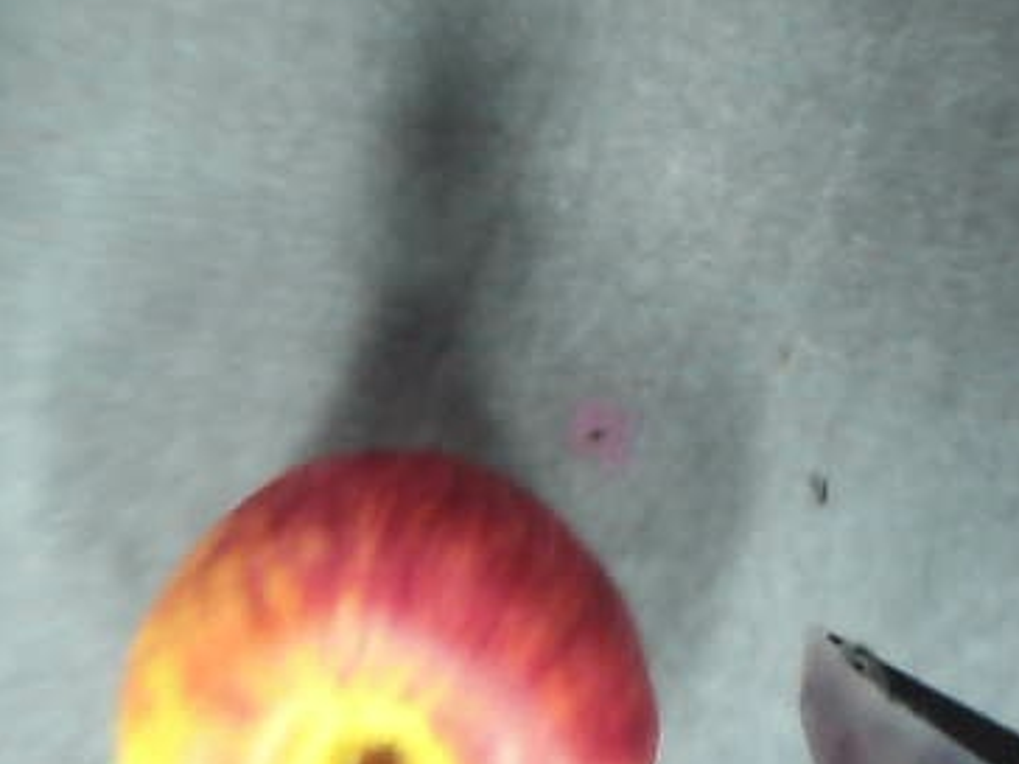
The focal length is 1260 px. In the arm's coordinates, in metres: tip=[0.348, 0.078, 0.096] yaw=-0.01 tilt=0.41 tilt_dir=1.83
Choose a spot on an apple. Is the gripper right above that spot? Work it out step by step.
Apple: at (382, 729)
Spot straight below the gripper: (411, 635)
Offset right in the image ≈ -0.004 m
Offset up in the image ≈ -0.012 m
Image right, in the arm's axes = (cos(yaw), sin(yaw)) = (cos(-0.01), sin(-0.01)) = (1.000, -0.010)
Image up, in the arm's axes = (-sin(yaw), cos(yaw)) = (0.010, 1.000)
Move = offset right × image right + offset up × image up = -0.004 × (1.000, -0.010) + (-0.012) × (0.010, 1.000) = (-0.004, -0.012) m
New position = tip + move = (0.348, 0.078) + (-0.004, -0.012) = (0.344, 0.066) m
Distance to move = √((-0.004)² + (-0.012)²) = 0.013 m
Lined up (within 0.02 m)? 0.013 < 0.02, so yes
